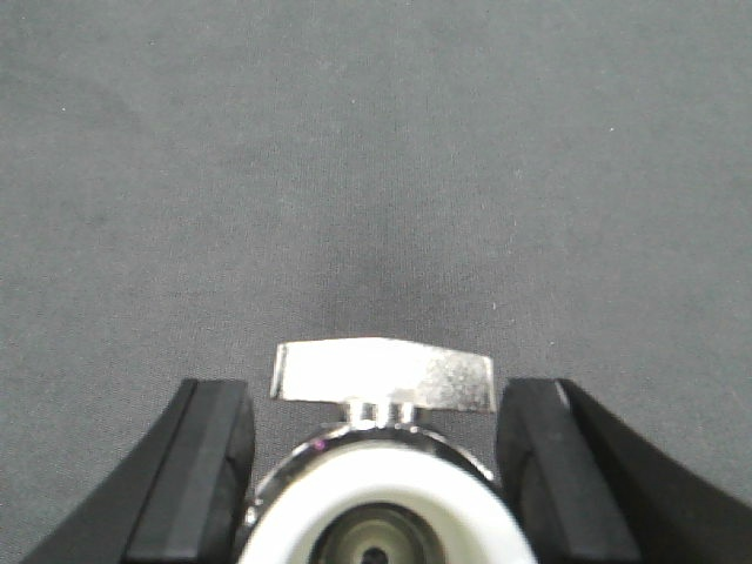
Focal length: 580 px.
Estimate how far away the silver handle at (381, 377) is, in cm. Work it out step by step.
True size: about 1.7 cm
Opposite edges: (381, 337), (381, 422)
Apparent size = 422 - 337 = 85 px
Depth = focal length * true size / apparent size = 580 * 1.7 / 85 = 11.6 cm
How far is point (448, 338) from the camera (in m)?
0.39
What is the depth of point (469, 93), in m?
0.52
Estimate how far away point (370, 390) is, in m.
0.11
